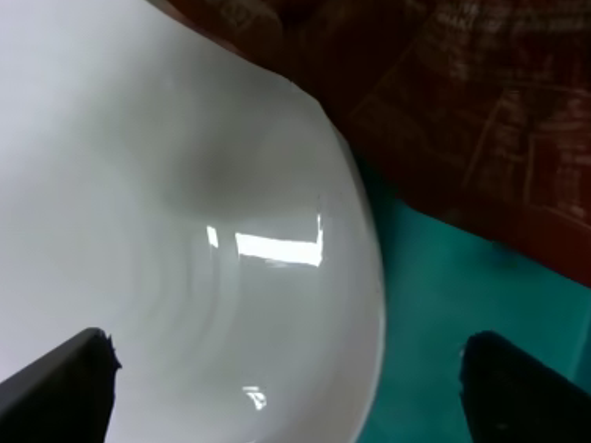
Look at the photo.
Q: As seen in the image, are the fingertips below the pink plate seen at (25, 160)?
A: Yep.
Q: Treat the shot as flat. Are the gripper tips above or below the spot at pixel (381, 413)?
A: The gripper tips appear above the spot at pixel (381, 413) in the shot.
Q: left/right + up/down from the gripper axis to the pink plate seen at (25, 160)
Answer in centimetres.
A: The gripper should go 7 cm to the left and 2 cm up.
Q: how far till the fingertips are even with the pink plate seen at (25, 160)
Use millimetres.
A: 44 mm.
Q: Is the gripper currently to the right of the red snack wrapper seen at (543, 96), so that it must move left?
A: nope
